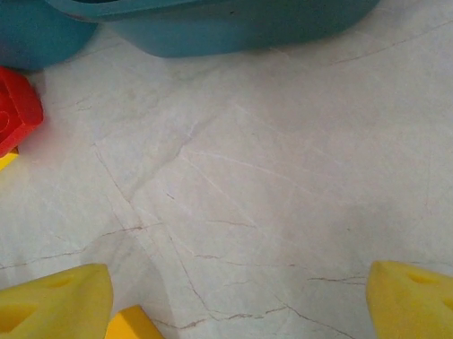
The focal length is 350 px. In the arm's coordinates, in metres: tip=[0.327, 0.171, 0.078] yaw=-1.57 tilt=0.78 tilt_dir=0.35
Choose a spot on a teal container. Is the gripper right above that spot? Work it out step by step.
Teal container: at (246, 8)
Going straight down, the gripper lands at: (286, 266)
Error right in the picture ≈ -0.001 m
Error up in the picture ≈ 0.093 m
Picture right, in the arm's axes = (cos(yaw), sin(yaw)) = (cos(-1.57), sin(-1.57)) = (0.001, -1.000)
Picture up, in the arm's axes = (-sin(yaw), cos(yaw)) = (1.000, 0.001)
Move = error right × picture right + error up × picture up = -0.001 × (0.001, -1.000) + 0.093 × (1.000, 0.001) = (0.093, 0.001) m
Target = tip + move = (0.327, 0.171) + (0.093, 0.001) = (0.420, 0.172) m
Distance to move = √(0.093² + 0.001²) = 0.093 m
Lined up (within 0.02 m)? 0.093 ≥ 0.02, so no
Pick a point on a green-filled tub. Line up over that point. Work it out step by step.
Green-filled tub: at (13, 35)
Going straight down, the gripper lands at: (286, 266)
Error right in the picture ≈ -0.127 m
Error up in the picture ≈ 0.113 m
Picture right, in the arm's axes = (cos(yaw), sin(yaw)) = (cos(-1.57), sin(-1.57)) = (0.001, -1.000)
Picture up, in the arm's axes = (-sin(yaw), cos(yaw)) = (1.000, 0.001)
Move = error right × picture right + error up × picture up = -0.127 × (0.001, -1.000) + 0.113 × (1.000, 0.001) = (0.113, 0.127) m
Target = tip + move = (0.327, 0.171) + (0.113, 0.127) = (0.440, 0.298) m
Distance to move = √(0.113² + 0.127²) = 0.170 m
Lined up already (within 0.02 m)? 0.170 ≥ 0.02, so no
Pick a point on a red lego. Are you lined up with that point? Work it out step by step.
Red lego: at (4, 110)
Going straight down, the gripper lands at: (286, 266)
Error right in the picture ≈ -0.157 m
Error up in the picture ≈ 0.085 m
Picture right, in the arm's axes = (cos(yaw), sin(yaw)) = (cos(-1.57), sin(-1.57)) = (0.001, -1.000)
Picture up, in the arm's axes = (-sin(yaw), cos(yaw)) = (1.000, 0.001)
Move = error right × picture right + error up × picture up = -0.157 × (0.001, -1.000) + 0.085 × (1.000, 0.001) = (0.085, 0.157) m
Target = tip + move = (0.327, 0.171) + (0.085, 0.157) = (0.412, 0.328) m
Distance to move = √(0.085² + 0.157²) = 0.179 m
Lined up (within 0.02 m)? 0.179 ≥ 0.02, so no
